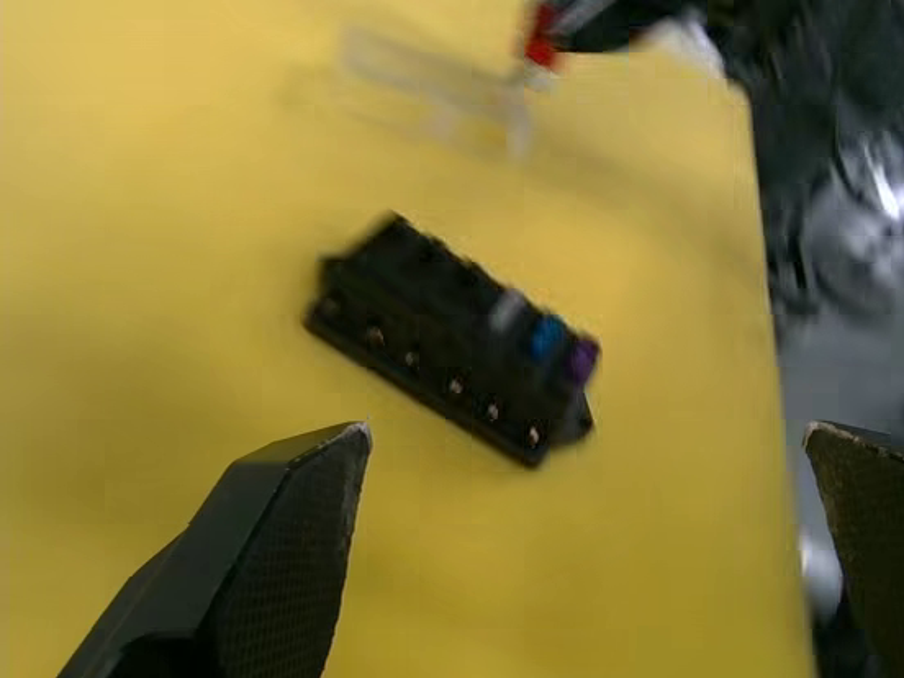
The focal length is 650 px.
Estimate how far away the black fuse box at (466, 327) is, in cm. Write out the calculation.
True size ≈ 4.7 cm
Edge pixels: (420, 400), (495, 283)
Apparent size = sqrt((495 - 420)^2 + (400 - 283)^2) = 139 px
Depth = focal length * true size / apparent size = 650 * 4.7 / 139 = 22.0 cm
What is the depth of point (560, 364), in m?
0.213
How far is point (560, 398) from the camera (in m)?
0.208
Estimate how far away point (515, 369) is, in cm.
20.8
